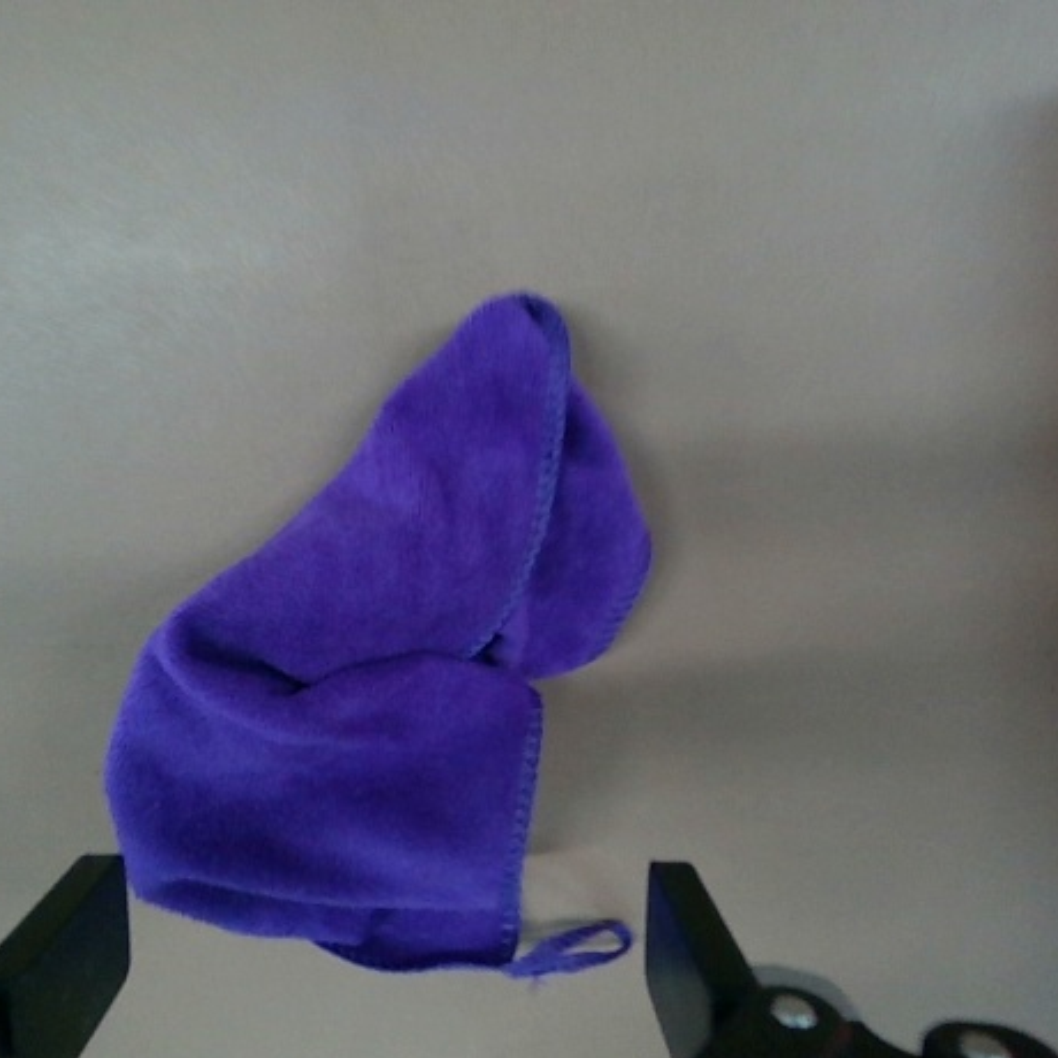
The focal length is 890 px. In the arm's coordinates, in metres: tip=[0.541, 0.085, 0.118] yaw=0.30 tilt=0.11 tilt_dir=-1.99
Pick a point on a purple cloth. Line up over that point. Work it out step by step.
Purple cloth: at (323, 757)
Going straight down, the gripper lands at: (432, 716)
Error right in the picture ≈ -0.027 m
Error up in the picture ≈ -0.006 m
Picture right, in the arm's axes = (cos(yaw), sin(yaw)) = (cos(0.30), sin(0.30)) = (0.955, 0.296)
Picture up, in the arm's axes = (-sin(yaw), cos(yaw)) = (-0.296, 0.955)
Move = error right × picture right + error up × picture up = -0.027 × (0.955, 0.296) + (-0.006) × (-0.296, 0.955) = (-0.024, -0.014) m
Goal = tip + move = (0.541, 0.085) + (-0.024, -0.014) = (0.517, 0.071) m
Distance to move = √((-0.024)² + (-0.014)²) = 0.028 m
Lined up before moving (within 0.02 m)? 0.028 ≥ 0.02, so no
